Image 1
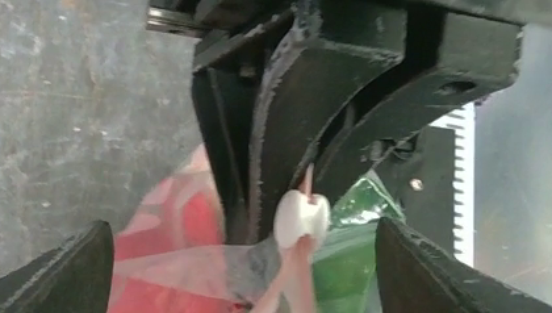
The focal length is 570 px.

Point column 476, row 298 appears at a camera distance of 9 cm.
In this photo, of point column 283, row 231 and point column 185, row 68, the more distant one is point column 185, row 68.
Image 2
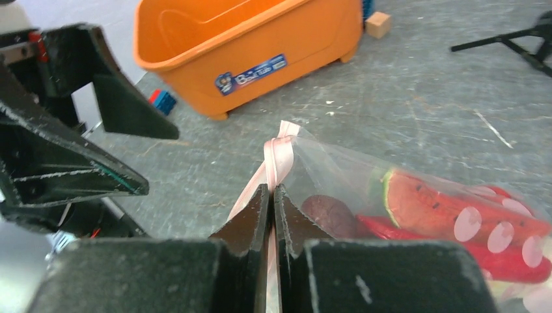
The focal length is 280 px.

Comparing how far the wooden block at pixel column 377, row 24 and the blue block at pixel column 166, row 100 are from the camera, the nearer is the wooden block.
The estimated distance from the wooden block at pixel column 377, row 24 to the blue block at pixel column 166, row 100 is 44 cm.
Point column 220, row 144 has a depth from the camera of 51 cm.
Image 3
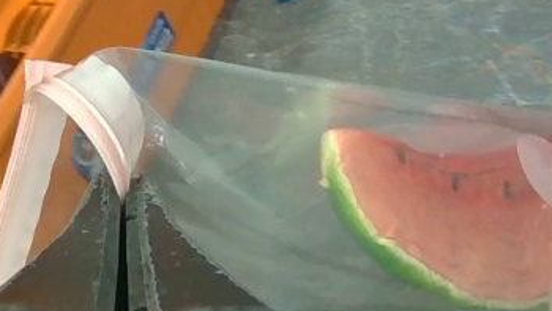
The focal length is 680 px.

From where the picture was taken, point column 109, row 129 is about 13 cm away.
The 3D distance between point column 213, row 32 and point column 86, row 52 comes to 18 cm.
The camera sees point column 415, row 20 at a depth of 47 cm.
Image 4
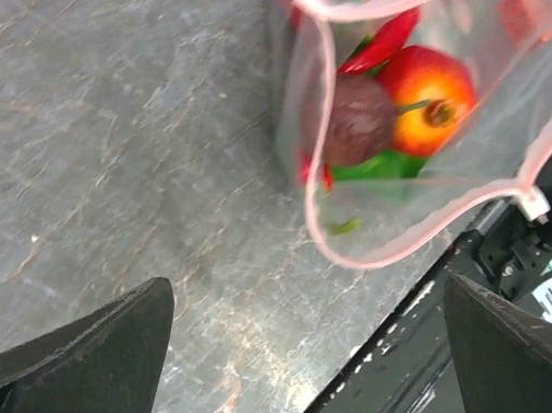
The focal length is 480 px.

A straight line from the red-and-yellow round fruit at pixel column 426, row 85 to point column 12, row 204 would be 26 cm long.
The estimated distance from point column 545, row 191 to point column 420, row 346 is 20 cm.
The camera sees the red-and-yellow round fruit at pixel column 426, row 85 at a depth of 26 cm.
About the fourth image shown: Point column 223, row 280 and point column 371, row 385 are 14 cm apart.
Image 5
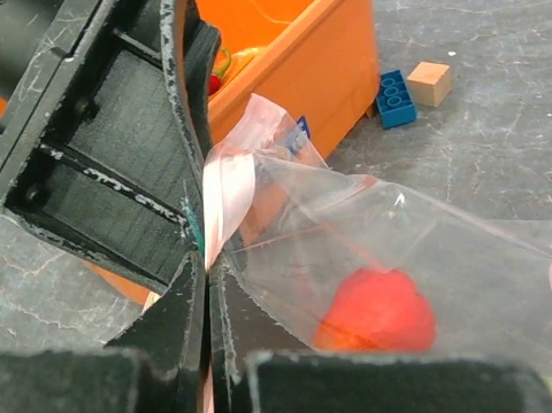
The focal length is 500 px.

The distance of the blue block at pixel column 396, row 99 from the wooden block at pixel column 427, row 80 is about 3 cm.
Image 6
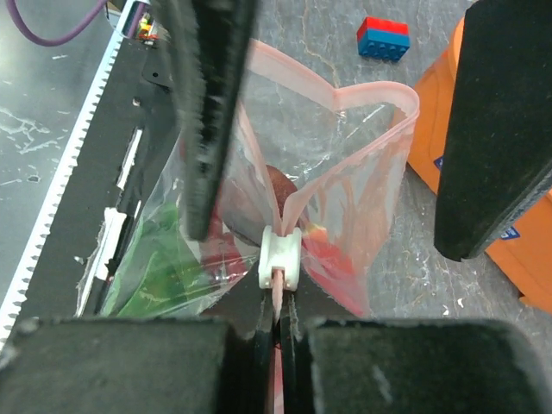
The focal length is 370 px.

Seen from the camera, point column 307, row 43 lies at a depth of 51 cm.
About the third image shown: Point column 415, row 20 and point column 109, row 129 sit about 37 cm from each other.
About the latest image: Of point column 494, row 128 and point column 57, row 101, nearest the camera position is point column 494, row 128.
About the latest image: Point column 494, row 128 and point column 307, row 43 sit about 46 cm from each other.
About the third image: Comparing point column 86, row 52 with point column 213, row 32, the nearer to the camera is point column 86, row 52.
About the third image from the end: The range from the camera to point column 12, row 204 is 31 cm.
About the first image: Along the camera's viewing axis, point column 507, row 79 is 12 cm out.
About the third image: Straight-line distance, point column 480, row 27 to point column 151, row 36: 20 cm.
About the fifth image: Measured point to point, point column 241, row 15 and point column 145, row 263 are 52 cm apart.
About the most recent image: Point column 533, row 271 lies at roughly 41 cm from the camera.
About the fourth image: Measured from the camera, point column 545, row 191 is 45 cm away.
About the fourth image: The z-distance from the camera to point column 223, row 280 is 34 cm.
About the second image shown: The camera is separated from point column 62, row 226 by 45 cm.
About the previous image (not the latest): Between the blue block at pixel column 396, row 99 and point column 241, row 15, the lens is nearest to the blue block at pixel column 396, row 99.
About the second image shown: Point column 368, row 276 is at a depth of 3 cm.
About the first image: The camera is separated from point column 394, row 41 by 11 cm.
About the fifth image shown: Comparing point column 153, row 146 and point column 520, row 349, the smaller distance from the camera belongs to point column 153, row 146.
